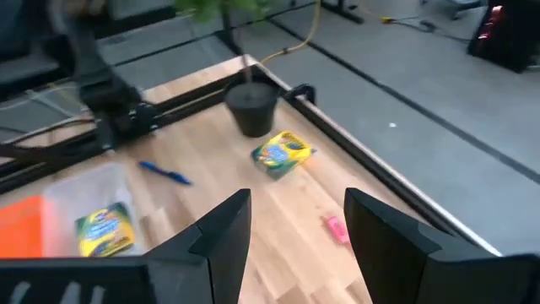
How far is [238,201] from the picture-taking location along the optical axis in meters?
0.091

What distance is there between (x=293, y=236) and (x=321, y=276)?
7.7 centimetres

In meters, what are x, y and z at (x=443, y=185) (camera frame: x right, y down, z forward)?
(0.935, 0.186, 1.520)

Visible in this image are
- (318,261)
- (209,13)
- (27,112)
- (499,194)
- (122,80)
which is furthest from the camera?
(27,112)

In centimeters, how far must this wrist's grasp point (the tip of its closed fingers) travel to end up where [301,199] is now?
40.5

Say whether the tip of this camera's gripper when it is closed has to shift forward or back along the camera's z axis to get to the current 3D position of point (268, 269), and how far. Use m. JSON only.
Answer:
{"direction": "forward", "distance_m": 0.314}

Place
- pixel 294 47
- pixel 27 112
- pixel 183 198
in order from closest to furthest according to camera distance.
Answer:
1. pixel 183 198
2. pixel 27 112
3. pixel 294 47

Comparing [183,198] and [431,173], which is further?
[431,173]

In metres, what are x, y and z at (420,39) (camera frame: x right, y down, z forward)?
(1.442, -1.120, 2.707)

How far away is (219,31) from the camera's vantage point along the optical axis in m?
3.030

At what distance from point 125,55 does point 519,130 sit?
3362 mm

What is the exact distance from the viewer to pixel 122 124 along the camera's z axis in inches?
23.72

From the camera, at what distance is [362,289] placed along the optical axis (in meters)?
0.395

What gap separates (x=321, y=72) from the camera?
2.378m

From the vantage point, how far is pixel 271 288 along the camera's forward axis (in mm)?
403

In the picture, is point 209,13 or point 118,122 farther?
point 118,122

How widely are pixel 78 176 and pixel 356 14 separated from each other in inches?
133.82

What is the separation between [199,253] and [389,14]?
144.57 inches

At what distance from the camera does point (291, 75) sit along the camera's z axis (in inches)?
93.47

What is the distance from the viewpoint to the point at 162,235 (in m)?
0.473

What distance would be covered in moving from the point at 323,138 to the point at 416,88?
6.220ft

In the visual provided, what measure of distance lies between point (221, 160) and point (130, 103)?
0.244 metres

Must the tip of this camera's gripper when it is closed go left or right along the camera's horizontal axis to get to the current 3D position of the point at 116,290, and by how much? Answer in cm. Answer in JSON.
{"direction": "left", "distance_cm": 3.1}

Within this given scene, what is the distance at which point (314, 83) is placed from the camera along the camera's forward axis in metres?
2.272

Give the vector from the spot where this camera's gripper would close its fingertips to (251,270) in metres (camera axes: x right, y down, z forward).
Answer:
(-0.048, 0.165, 0.314)

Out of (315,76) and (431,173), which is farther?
(315,76)

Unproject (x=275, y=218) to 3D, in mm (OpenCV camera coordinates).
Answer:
(0, 117, 484)
